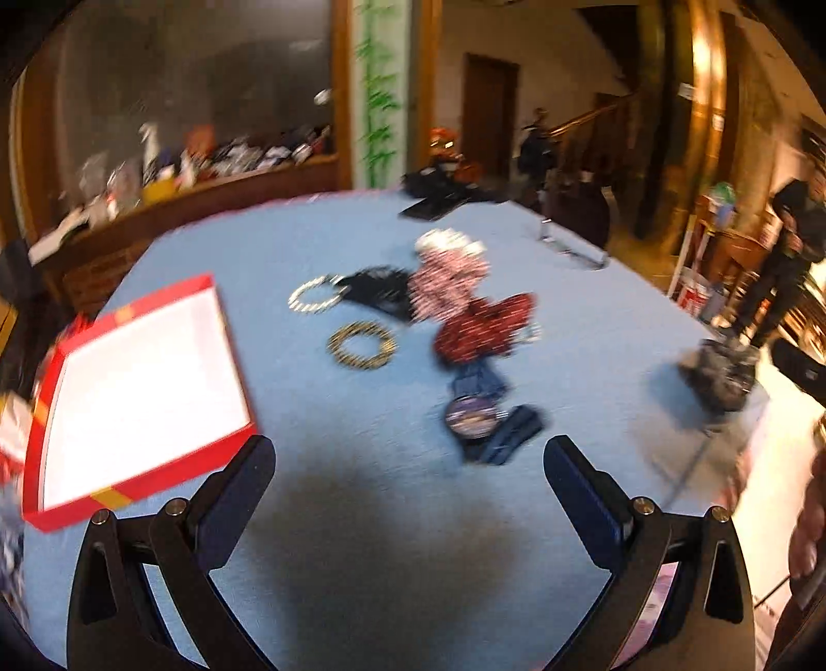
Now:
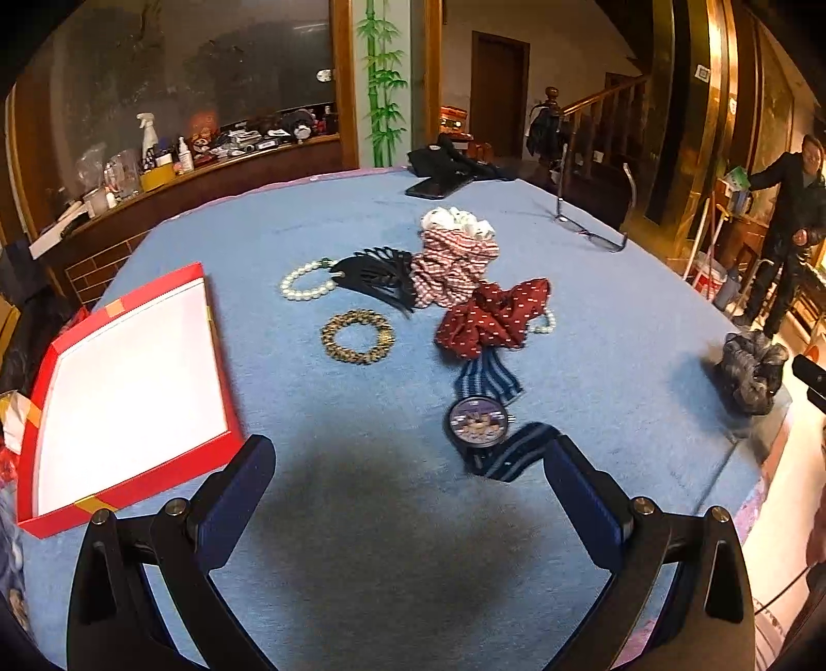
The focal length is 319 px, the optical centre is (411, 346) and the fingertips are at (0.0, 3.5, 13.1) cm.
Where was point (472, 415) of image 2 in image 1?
[466, 411]
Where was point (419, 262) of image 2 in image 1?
[415, 280]
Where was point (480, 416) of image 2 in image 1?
[474, 412]
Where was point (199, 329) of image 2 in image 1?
[211, 335]
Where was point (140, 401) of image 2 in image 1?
[155, 400]
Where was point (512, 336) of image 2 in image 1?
[499, 344]
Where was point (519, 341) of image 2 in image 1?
[506, 349]
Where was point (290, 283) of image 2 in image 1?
[297, 297]
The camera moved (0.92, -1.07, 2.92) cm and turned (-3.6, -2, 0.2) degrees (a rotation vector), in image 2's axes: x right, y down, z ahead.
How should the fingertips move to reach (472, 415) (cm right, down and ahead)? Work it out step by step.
Same point in image 1: (466, 411)
Lens distortion: small
With the camera's turn undone = (466, 411) rotated by (3.6, 2, -0.2) degrees = (477, 391)
Parallax in y = 391 - 415 = -24 px
Pixels from centre = 391 - 346 = 45 px
Depth = (focal length * move down - pixels from centre * move ahead) / parallax = (319 * (-1.07) - 45 * 2.92) / (-24) = (-341.33 - 131.4) / (-24) = -472.73 / (-24) = 19.7 cm
Right of the camera: about 3.9 cm
Down from the camera: about 4.4 cm
From the fingertips = (right, down, depth) - fingertips = (3.9, 4.4, 19.7) - (0.0, 3.5, 13.1) = (3.9, 0.9, 6.6) cm
Would closing now pinch that exact spot? no
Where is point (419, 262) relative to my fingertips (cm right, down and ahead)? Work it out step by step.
Same point in image 1: (415, 280)
Lens distortion: small
With the camera's turn undone = (415, 280) rotated by (3.6, 2, -0.2) degrees = (426, 259)
Parallax in x = 426 - 419 = 7 px, too small to triangulate
Depth by eye: about 27.1 cm
Right of the camera: about 0.7 cm
Down from the camera: about -7.3 cm
From the fingertips = (right, down, depth) - fingertips = (0.7, -7.3, 27.1) - (0.0, 3.5, 13.1) = (0.7, -10.8, 14.0) cm
Would closing now pinch that exact spot? no
